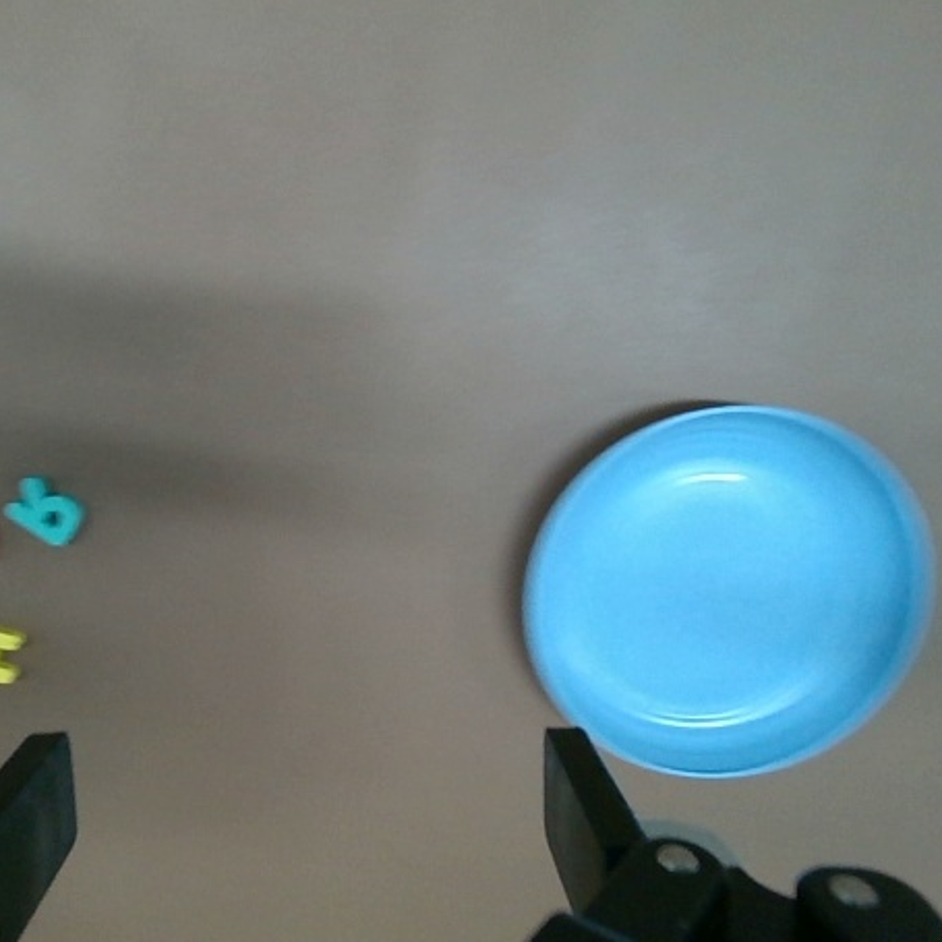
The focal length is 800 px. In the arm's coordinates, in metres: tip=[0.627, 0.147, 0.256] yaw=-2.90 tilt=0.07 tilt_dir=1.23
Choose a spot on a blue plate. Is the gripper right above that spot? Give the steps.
Blue plate: at (723, 591)
Going straight down, the gripper lands at: (356, 476)
Error right in the picture ≈ 0.192 m
Error up in the picture ≈ -0.062 m
Picture right, in the arm's axes = (cos(yaw), sin(yaw)) = (cos(-2.90), sin(-2.90)) = (-0.971, -0.239)
Picture up, in the arm's axes = (-sin(yaw), cos(yaw)) = (0.239, -0.971)
Move = error right × picture right + error up × picture up = 0.192 × (-0.971, -0.239) + (-0.062) × (0.239, -0.971) = (-0.201, 0.014) m
Target = tip + move = (0.627, 0.147) + (-0.201, 0.014) = (0.426, 0.161) m
Length of the move = √((-0.201)² + 0.014²) = 0.201 m
Lined up (within 0.02 m)? 0.201 ≥ 0.02, so no
